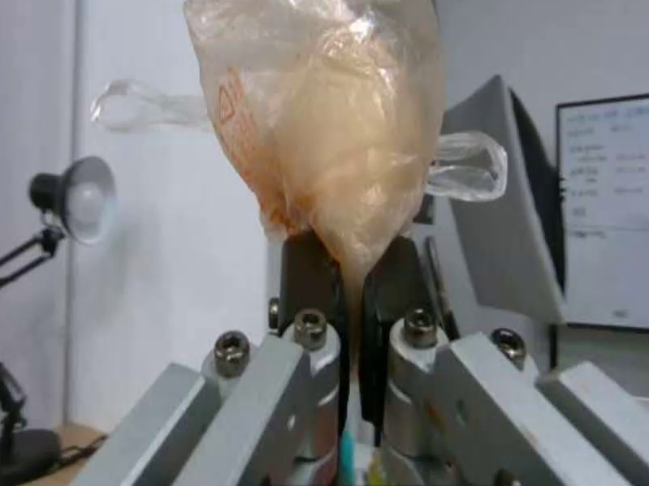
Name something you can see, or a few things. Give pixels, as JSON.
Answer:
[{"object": "small clear bag", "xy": [320, 118]}]

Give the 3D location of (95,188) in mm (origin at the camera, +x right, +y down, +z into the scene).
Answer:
(-425, -75, 707)

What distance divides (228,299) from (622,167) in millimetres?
2376

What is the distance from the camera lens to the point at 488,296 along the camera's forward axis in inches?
70.07

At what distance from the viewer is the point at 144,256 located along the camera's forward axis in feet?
2.769

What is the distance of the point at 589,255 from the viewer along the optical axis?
2.327 metres

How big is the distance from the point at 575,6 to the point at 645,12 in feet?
1.115

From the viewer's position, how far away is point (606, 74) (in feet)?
7.687

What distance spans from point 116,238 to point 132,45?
0.327 m

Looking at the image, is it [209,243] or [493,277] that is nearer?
[209,243]

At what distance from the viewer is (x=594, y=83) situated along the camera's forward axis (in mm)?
2364

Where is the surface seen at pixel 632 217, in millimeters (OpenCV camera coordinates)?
(1678, -105, 2234)

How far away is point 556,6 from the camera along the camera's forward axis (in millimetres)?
2436

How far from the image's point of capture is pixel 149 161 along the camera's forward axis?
839 mm

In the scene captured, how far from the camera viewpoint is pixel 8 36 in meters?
0.968

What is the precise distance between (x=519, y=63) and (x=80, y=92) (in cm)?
247.1

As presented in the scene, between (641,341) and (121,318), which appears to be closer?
(121,318)

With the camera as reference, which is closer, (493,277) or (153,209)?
(153,209)
